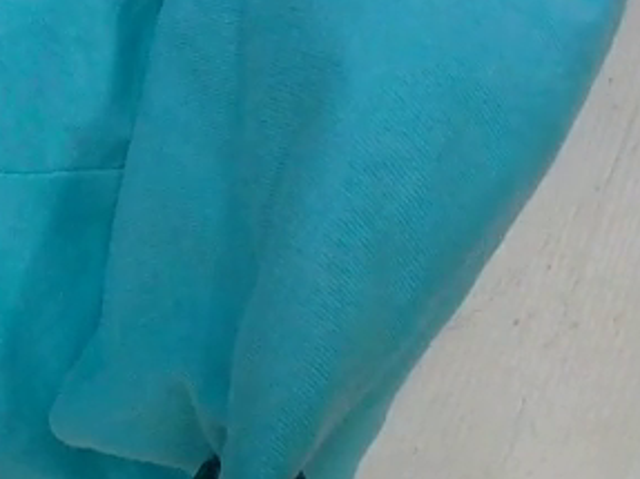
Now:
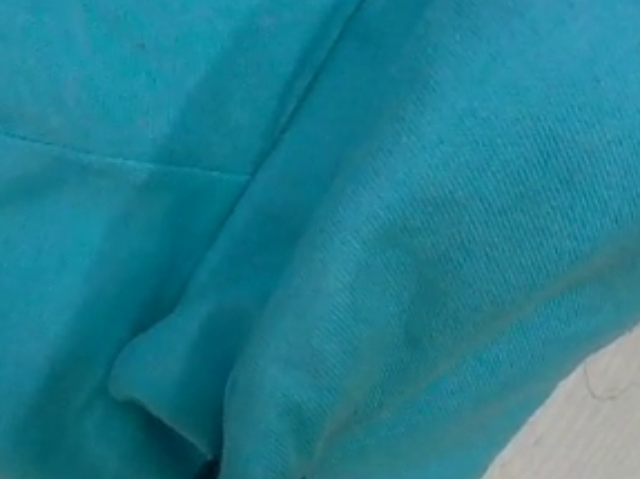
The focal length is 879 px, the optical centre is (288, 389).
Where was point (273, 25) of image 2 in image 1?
[13, 39]
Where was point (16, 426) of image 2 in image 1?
out of view
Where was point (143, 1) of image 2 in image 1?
out of view
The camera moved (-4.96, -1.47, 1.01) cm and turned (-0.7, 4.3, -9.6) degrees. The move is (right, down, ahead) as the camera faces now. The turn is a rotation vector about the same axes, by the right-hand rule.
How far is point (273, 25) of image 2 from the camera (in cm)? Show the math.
In image 1: (13, 39)
Lens distortion: small
Corrected for the turn = (13, 39) rotated by (0.7, -4.3, 9.6) degrees = (3, -30)
Parallax in x = 3 - 273 = -270 px
Pixels from centre = 3 - 288 = -285 px
Depth = (focal length * move right - pixels from centre * move ahead) / parallax = (879 * (-4.96) - (-285) * 1.01) / (-270) = (-4359.84 - (-287.85)) / (-270) = -4071.99 / (-270) = 15.1 cm
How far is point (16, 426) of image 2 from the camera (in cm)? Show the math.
In image 1: out of view, so can't triangulate
Depth ≈ 15.5 cm
